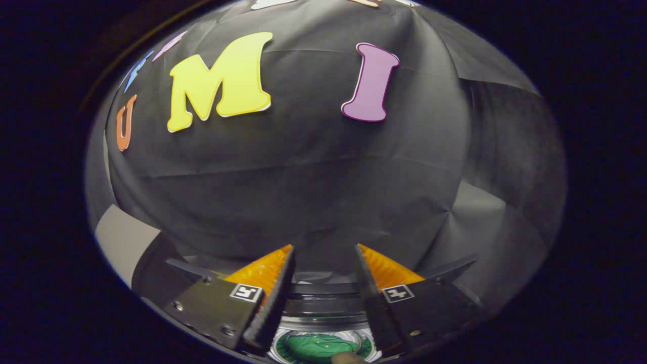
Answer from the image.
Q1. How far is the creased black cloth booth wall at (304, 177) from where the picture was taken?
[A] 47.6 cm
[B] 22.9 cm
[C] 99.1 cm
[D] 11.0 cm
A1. [A] 47.6 cm

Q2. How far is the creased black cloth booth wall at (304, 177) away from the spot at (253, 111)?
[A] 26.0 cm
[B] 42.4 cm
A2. [A] 26.0 cm

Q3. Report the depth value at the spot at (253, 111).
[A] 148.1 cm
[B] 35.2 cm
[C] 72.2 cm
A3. [B] 35.2 cm

